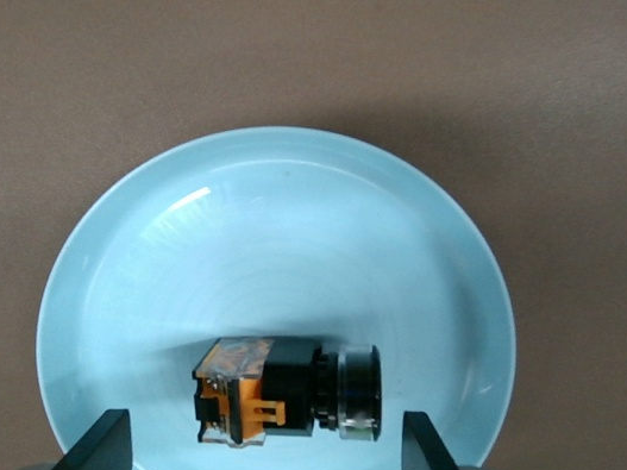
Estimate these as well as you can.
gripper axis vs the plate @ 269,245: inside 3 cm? No.
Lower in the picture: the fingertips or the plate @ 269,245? The fingertips.
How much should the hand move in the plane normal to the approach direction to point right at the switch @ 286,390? Right 0.7 cm; up 1.8 cm.
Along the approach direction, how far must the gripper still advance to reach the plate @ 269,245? Approximately 2.4 cm.
